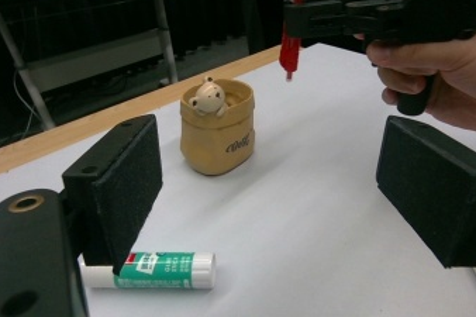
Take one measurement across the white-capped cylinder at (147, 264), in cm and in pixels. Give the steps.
Real size: about 2.3 cm
Edge pixels: (147, 252), (147, 286)
Size in the image = 286 - 252 = 34 px
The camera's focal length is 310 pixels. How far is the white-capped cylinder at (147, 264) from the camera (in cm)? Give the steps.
Distance = focal length * real size / size in the image = 310 * 2.3 / 34 = 21.0 cm
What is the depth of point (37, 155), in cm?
40.1
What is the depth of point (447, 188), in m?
0.078
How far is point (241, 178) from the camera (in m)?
0.327
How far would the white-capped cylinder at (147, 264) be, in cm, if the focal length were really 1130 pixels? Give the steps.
Distance = focal length * real size / size in the image = 1130 * 2.3 / 34 = 76.4 cm
